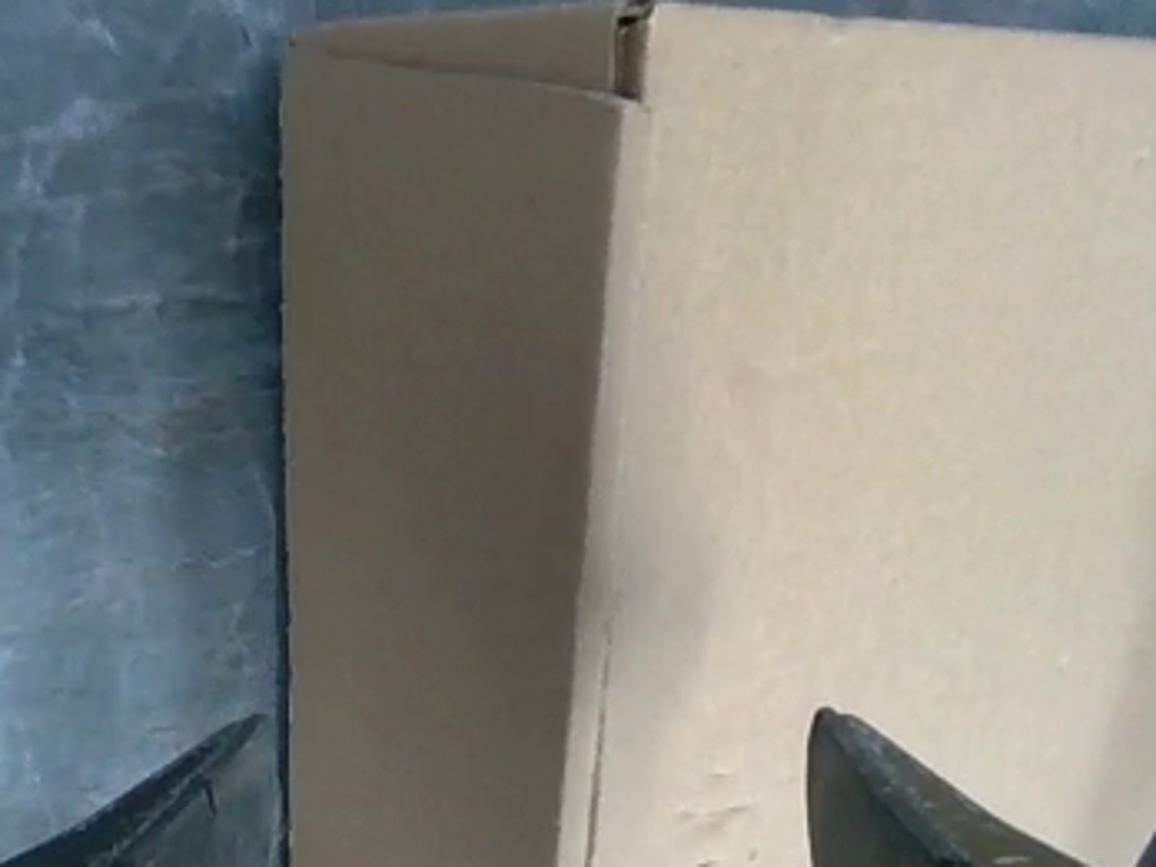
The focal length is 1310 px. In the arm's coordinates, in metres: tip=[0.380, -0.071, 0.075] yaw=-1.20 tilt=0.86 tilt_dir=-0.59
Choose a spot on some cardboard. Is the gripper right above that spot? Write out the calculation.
Cardboard: at (759, 367)
Spot straight below the gripper: (272, 593)
Offset right in the image ≈ 0.038 m
Offset up in the image ≈ 0.035 m
Image right, in the arm's axes = (cos(yaw), sin(yaw)) = (cos(-1.20), sin(-1.20)) = (0.362, -0.932)
Image up, in the arm's axes = (-sin(yaw), cos(yaw)) = (0.932, 0.362)
Move = offset right × image right + offset up × image up = 0.038 × (0.362, -0.932) + 0.035 × (0.932, 0.362) = (0.046, -0.023) m
New position = tip + move = (0.380, -0.071) + (0.046, -0.023) = (0.426, -0.094) m
Length of the move = √(0.046² + (-0.023)²) = 0.051 m
Lined up (within 0.02 m)? 0.051 ≥ 0.02, so no
